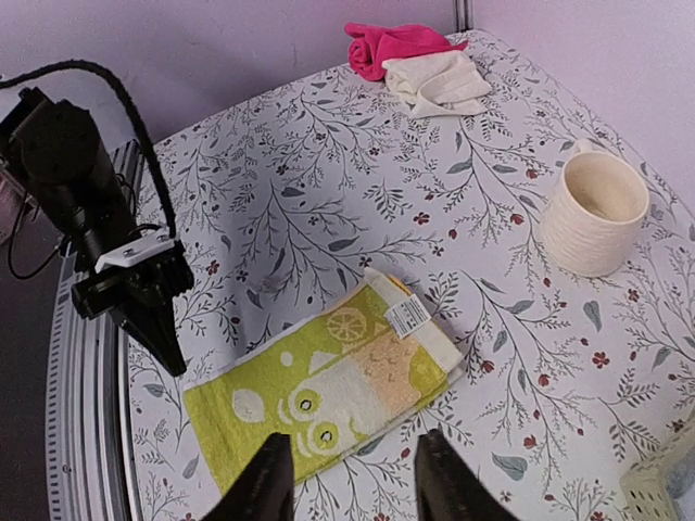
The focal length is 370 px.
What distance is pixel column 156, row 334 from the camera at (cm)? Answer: roughly 25.9 cm
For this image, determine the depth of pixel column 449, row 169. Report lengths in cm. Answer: roughly 42.7 cm
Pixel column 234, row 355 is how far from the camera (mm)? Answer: roughly 357 mm
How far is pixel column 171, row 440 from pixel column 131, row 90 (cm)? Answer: roughly 61.6 cm
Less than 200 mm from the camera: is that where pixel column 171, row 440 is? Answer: nope
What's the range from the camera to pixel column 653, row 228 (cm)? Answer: roughly 32.4 cm
